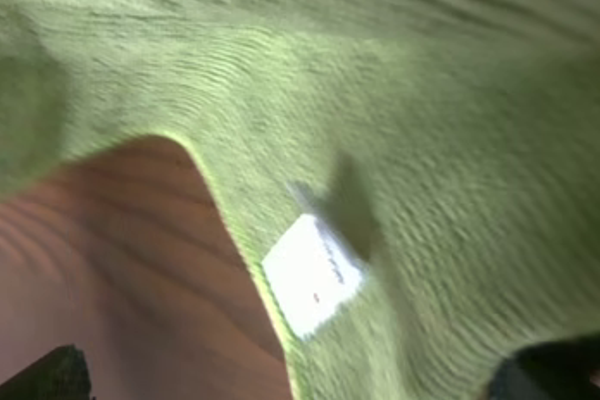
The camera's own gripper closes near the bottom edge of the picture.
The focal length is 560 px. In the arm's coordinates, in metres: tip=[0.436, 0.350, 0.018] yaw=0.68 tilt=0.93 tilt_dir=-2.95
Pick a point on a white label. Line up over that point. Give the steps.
White label: at (311, 269)
Going straight down, the gripper lands at: (386, 349)
Error right in the picture ≈ -0.022 m
Error up in the picture ≈ 0.013 m
Picture right, in the arm's axes = (cos(yaw), sin(yaw)) = (cos(0.68), sin(0.68)) = (0.778, 0.629)
Picture up, in the arm's axes = (-sin(yaw), cos(yaw)) = (-0.629, 0.778)
Move = error right × picture right + error up × picture up = -0.022 × (0.778, 0.629) + 0.013 × (-0.629, 0.778) = (-0.025, -0.004) m
Target = tip + move = (0.436, 0.350) + (-0.025, -0.004) = (0.411, 0.346) m
Distance to move = √((-0.025)² + (-0.004)²) = 0.025 m
Already lined up (within 0.02 m)? 0.025 ≥ 0.02, so no
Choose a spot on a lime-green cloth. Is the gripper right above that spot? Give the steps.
Lime-green cloth: at (537, 42)
Going straight down, the gripper lands at: (386, 349)
Error right in the picture ≈ 0.031 m
Error up in the picture ≈ 0.056 m
Picture right, in the arm's axes = (cos(yaw), sin(yaw)) = (cos(0.68), sin(0.68)) = (0.778, 0.629)
Picture up, in the arm's axes = (-sin(yaw), cos(yaw)) = (-0.629, 0.778)
Move = error right × picture right + error up × picture up = 0.031 × (0.778, 0.629) + 0.056 × (-0.629, 0.778) = (-0.011, 0.063) m
Target = tip + move = (0.436, 0.350) + (-0.011, 0.063) = (0.425, 0.413) m
Distance to move = √((-0.011)² + 0.063²) = 0.064 m
Lined up (within 0.02 m)? 0.064 ≥ 0.02, so no
